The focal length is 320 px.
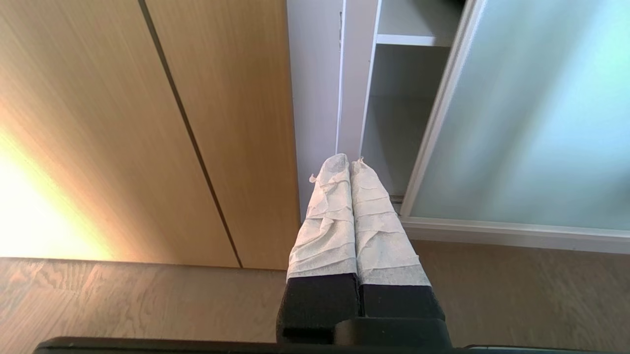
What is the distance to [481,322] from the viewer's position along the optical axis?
0.77 m

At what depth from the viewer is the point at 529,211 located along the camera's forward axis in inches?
32.43

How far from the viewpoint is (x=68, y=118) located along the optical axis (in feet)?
1.58

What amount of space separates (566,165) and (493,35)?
0.38 m

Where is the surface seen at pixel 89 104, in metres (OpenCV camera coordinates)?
(-0.325, -0.109, 0.458)

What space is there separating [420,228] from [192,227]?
0.59m

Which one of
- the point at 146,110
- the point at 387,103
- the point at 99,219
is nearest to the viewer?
the point at 146,110

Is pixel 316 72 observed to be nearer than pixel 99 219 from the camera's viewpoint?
Yes

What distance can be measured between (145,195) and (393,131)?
0.80m

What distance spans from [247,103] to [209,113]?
6.2 centimetres

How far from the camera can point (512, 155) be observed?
0.69m

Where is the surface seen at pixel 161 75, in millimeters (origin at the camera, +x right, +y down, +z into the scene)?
(-202, -137, 418)

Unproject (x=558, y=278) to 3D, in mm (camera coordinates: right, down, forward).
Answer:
(643, 260, 848)

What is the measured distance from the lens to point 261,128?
0.48m

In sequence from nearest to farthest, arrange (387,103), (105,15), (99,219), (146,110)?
(105,15)
(146,110)
(99,219)
(387,103)

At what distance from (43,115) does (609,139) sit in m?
1.01

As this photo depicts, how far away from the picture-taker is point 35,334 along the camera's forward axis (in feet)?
2.47

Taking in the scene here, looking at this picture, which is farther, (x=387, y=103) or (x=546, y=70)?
(x=387, y=103)

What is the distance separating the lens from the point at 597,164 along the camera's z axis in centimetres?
68.7

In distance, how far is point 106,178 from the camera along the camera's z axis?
58.4 centimetres

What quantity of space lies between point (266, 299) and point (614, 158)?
84.3cm

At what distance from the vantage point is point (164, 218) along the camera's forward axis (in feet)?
2.22

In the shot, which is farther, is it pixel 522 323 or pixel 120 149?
pixel 522 323
